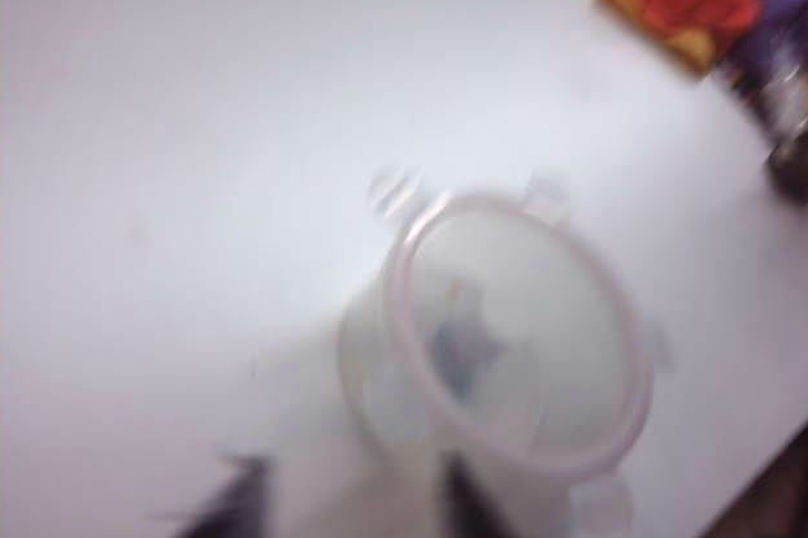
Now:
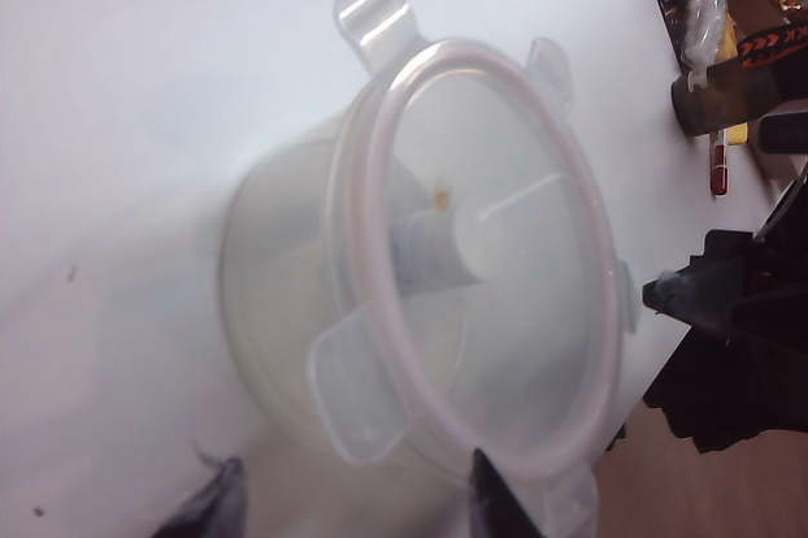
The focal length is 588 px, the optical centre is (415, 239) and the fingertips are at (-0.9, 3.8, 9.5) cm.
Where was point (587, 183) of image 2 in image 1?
[602, 265]
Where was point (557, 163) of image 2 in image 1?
[572, 255]
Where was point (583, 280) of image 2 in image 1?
[618, 335]
